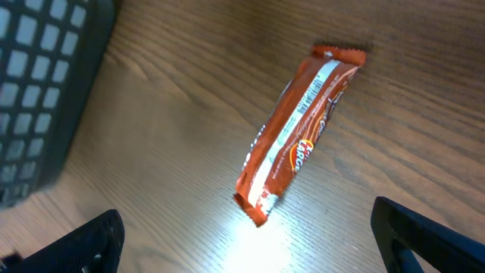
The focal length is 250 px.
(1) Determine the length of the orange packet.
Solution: roughly 17.2 cm
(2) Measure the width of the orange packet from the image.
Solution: roughly 4.9 cm
